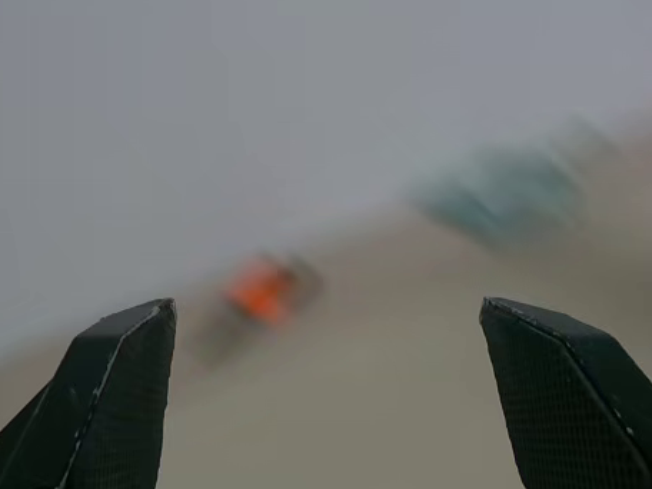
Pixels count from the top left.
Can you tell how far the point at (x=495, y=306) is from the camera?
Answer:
10 centimeters
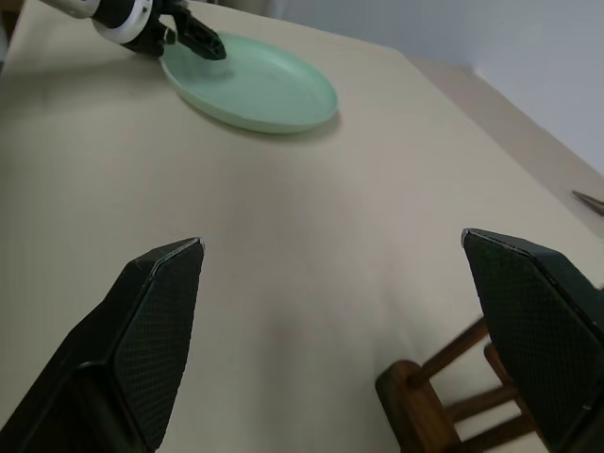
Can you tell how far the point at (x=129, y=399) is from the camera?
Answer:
6 centimeters
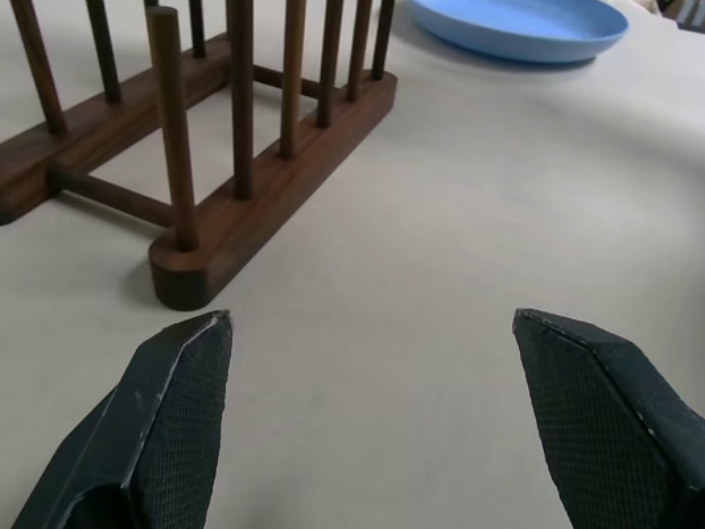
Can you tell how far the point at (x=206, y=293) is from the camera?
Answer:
18 centimeters
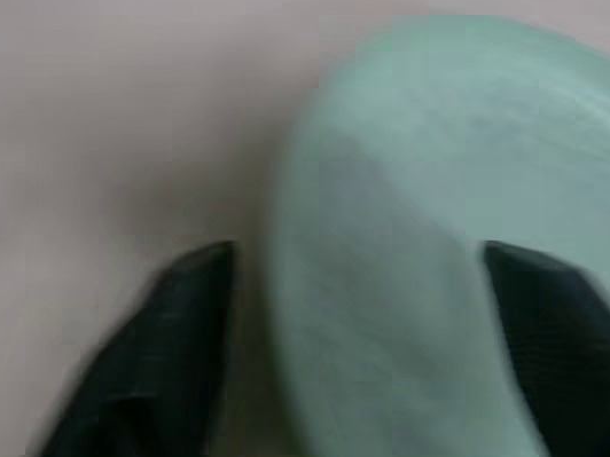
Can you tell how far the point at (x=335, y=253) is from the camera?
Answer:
11 centimeters
